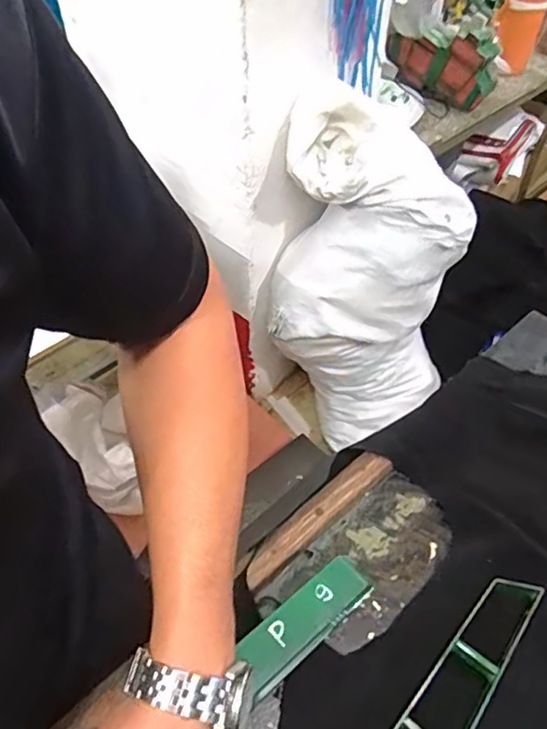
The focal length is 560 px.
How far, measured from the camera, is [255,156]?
1214 millimetres

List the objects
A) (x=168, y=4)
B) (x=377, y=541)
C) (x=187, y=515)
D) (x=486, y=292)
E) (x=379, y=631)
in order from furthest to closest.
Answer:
(x=486, y=292) → (x=168, y=4) → (x=377, y=541) → (x=379, y=631) → (x=187, y=515)

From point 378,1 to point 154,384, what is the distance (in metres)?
1.197

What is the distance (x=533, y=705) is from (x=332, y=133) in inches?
45.53

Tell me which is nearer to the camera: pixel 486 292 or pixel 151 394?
pixel 151 394

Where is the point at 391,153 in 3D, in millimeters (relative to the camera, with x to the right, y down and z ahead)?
(272, -487, 1306)

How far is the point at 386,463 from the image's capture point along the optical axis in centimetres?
56.0

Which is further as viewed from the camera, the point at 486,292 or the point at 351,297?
the point at 486,292

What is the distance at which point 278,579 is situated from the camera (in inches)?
19.61

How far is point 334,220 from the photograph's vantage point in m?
1.281

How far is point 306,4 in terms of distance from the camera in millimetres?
1115

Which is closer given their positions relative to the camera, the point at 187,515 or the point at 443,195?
the point at 187,515

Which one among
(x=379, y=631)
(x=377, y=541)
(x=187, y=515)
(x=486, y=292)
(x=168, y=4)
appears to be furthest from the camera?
(x=486, y=292)

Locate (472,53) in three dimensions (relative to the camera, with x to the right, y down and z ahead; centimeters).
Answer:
(54.8, -85.5, 155.4)

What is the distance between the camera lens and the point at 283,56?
1112mm

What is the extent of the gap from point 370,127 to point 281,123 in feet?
0.617

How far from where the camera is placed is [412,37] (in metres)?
1.593

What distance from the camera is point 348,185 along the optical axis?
112.0 centimetres

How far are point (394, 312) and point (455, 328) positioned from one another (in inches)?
19.51

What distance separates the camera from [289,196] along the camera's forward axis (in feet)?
4.555

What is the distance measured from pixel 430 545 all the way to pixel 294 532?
128 millimetres

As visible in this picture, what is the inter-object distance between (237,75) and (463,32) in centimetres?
85.8

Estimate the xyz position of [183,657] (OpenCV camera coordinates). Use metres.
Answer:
(-0.047, 0.152, 0.293)
